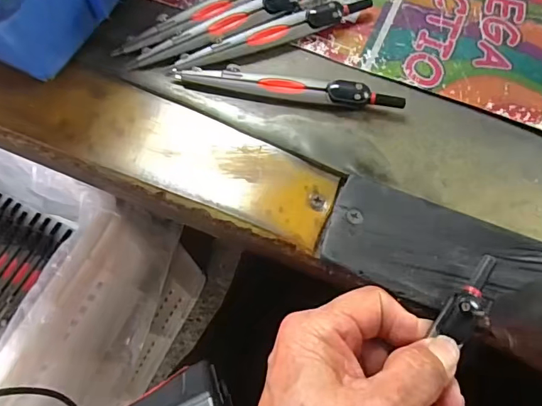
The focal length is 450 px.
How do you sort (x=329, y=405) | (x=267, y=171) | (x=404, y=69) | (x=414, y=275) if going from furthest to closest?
1. (x=404, y=69)
2. (x=267, y=171)
3. (x=414, y=275)
4. (x=329, y=405)

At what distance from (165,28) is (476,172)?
198 millimetres

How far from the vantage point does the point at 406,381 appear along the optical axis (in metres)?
0.168

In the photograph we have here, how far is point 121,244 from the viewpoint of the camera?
1.291ft

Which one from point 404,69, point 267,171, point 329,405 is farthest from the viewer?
point 404,69

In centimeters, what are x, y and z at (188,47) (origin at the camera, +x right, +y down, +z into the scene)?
(-4.9, -9.3, 26.4)

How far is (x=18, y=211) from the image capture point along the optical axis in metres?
0.554

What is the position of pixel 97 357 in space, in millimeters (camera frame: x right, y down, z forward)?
(-178, 158, 468)

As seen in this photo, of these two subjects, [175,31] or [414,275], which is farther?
[175,31]

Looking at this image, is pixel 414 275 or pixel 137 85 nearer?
pixel 414 275

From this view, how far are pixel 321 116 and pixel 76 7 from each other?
14.9 centimetres

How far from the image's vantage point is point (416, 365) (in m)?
0.175

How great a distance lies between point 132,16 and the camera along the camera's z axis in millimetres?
277

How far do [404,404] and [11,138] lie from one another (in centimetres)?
24.2

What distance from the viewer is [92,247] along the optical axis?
0.359 m

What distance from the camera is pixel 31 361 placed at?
0.339m

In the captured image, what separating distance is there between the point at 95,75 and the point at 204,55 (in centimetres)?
6.6

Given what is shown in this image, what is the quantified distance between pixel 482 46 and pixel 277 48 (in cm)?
12.6

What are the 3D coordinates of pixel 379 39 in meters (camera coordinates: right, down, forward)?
(0.067, -0.101, 0.274)

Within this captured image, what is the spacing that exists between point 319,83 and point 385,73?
1.74 inches

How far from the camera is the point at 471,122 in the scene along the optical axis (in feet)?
0.832

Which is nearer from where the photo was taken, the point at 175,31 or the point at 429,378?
the point at 429,378

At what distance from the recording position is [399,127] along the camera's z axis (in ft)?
0.823
